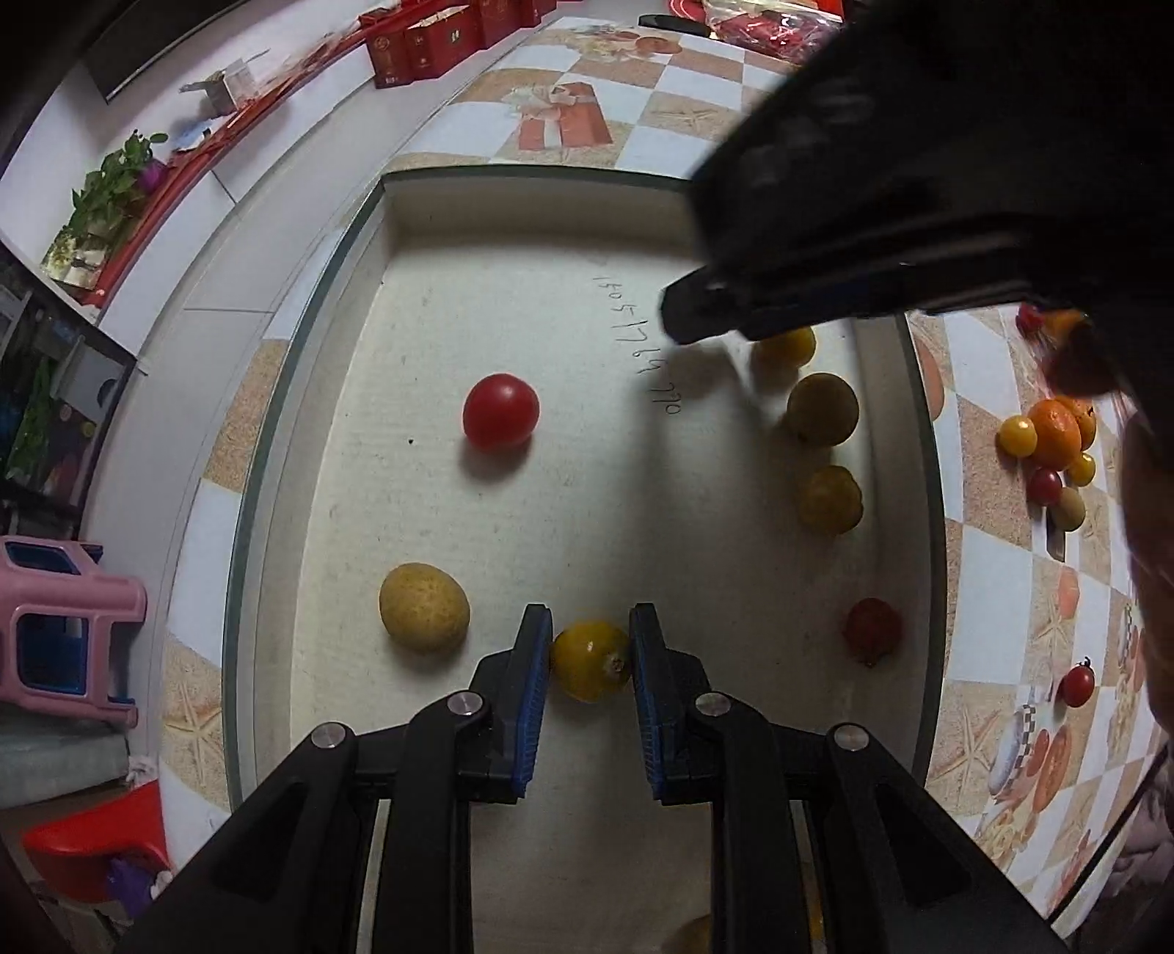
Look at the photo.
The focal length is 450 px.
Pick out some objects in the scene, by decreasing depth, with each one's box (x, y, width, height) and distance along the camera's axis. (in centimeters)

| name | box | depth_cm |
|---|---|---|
| small brown potato | [783, 372, 77, 76] | 12.9 |
| red cherry tomato | [462, 374, 77, 77] | 12.4 |
| red cherry tomato | [843, 597, 60, 70] | 12.0 |
| small brown potato | [379, 563, 91, 90] | 10.9 |

